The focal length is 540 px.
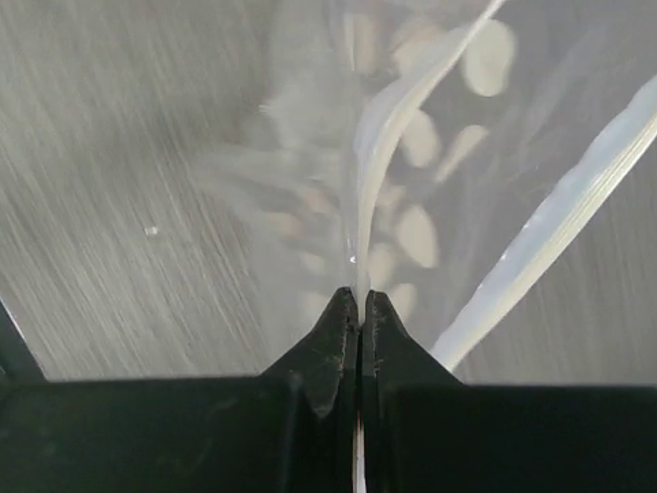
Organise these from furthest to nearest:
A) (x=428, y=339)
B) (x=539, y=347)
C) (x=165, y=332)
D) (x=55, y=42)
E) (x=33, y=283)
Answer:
1. (x=539, y=347)
2. (x=428, y=339)
3. (x=165, y=332)
4. (x=33, y=283)
5. (x=55, y=42)

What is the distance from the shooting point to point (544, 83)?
420 mm

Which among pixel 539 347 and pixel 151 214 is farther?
pixel 539 347

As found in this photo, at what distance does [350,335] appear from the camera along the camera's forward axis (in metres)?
0.11

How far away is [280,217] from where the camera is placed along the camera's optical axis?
1.229 feet

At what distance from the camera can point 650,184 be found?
48.8cm

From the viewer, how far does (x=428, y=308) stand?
42.9 cm

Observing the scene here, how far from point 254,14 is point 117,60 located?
8.8 cm

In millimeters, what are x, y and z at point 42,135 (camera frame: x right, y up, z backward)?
(-167, 65, -325)

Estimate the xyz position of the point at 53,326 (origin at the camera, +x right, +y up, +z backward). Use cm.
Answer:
(-17.3, -5.0, -35.1)

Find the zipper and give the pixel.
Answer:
(616, 145)

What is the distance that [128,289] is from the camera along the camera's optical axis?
35.9 centimetres

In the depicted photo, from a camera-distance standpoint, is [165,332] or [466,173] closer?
[165,332]

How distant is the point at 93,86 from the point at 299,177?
0.14 m

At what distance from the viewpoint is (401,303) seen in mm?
421

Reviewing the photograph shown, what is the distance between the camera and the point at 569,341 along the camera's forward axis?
49.7cm

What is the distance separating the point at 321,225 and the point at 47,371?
0.20 metres

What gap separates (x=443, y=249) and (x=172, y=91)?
9.05 inches
